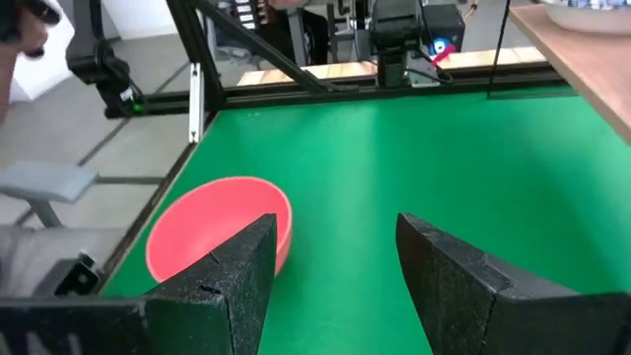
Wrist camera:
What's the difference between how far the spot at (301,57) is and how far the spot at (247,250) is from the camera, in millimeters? The spot at (301,57) sits 1939 mm further back.
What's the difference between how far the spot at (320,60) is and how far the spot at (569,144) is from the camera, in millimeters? The spot at (320,60) sits 1830 mm further back.
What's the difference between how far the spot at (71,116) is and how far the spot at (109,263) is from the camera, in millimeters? The spot at (71,116) sits 2627 mm further back.
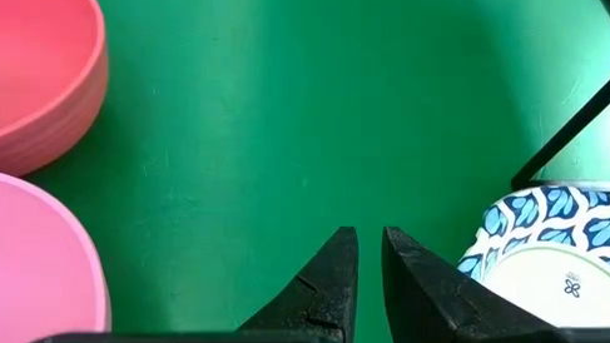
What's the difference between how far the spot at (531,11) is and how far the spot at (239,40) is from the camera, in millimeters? The spot at (531,11) sits 66 mm further back.
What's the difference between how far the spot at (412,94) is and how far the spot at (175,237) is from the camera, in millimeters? The spot at (412,94) sits 82 mm further back.
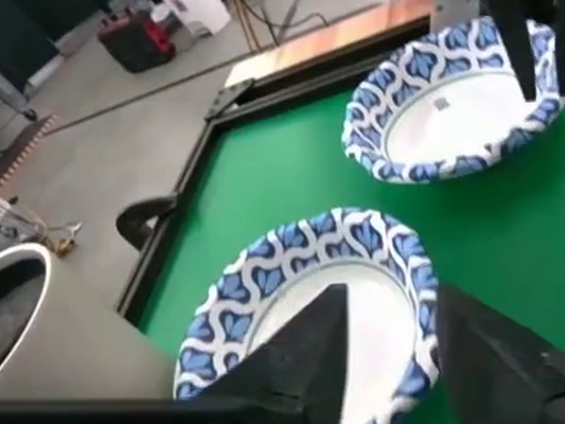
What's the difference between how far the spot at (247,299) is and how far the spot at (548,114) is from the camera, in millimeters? The spot at (247,299) sits 68 mm further back.
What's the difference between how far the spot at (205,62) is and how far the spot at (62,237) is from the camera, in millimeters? The spot at (205,62) sits 713 mm further back.
